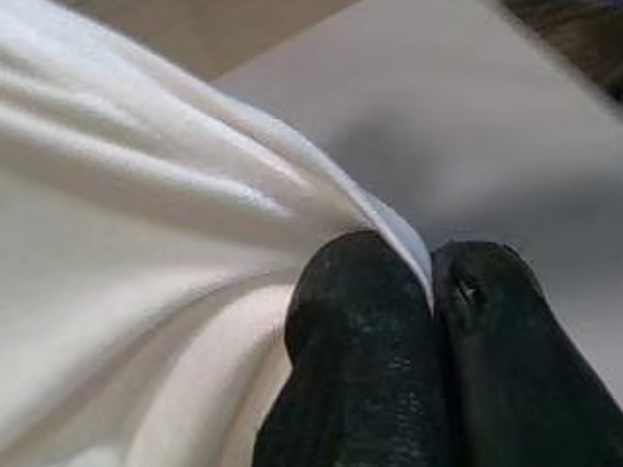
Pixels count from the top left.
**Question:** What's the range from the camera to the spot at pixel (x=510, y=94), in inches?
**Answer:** That's 14.1 inches.

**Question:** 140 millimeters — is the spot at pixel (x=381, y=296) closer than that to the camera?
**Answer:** yes

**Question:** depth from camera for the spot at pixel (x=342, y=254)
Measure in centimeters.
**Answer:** Roughly 8.4 centimeters.

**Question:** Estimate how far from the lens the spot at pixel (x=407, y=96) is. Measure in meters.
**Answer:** Maybe 0.386 meters.

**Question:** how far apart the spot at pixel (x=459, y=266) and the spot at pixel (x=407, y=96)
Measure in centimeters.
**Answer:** Around 31.4 centimeters.

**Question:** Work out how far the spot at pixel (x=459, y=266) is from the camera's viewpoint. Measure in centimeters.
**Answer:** I'd estimate 8.2 centimeters.

